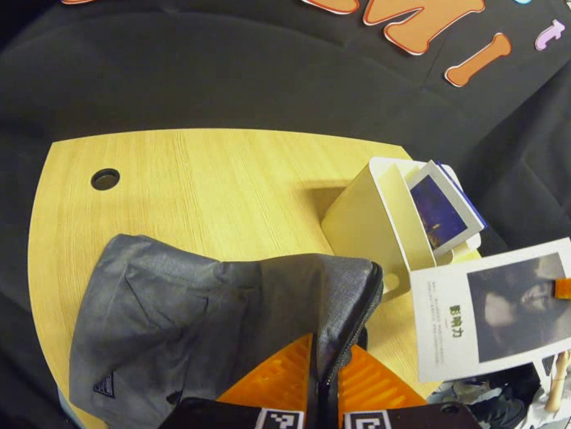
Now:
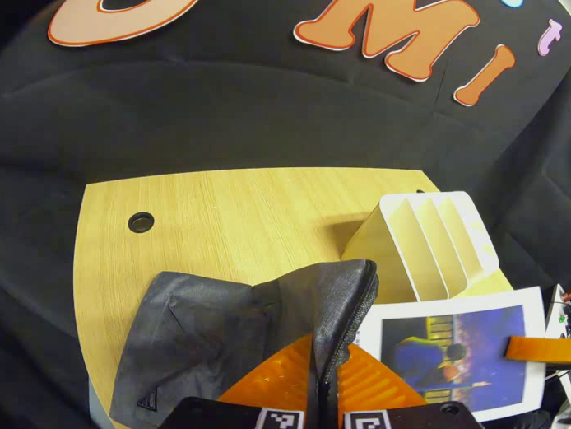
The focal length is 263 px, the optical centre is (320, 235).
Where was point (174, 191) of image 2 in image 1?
[144, 147]
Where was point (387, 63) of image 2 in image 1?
[386, 33]
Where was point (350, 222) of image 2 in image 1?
[331, 188]
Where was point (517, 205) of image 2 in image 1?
[493, 189]
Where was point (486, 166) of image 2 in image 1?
[465, 149]
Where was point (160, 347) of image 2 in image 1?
[114, 324]
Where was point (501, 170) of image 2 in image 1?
[480, 153]
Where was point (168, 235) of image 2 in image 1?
[133, 193]
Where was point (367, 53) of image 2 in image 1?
[368, 20]
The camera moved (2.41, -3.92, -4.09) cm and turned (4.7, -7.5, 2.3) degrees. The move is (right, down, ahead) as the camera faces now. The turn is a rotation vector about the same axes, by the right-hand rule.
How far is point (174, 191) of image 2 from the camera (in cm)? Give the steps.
In image 1: (144, 147)
Lens distortion: too large to triangulate
Depth by eye ≈ 53.0 cm
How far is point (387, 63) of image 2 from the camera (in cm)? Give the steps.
In image 1: (386, 33)
Lens distortion: too large to triangulate
Depth by eye ≈ 43.7 cm
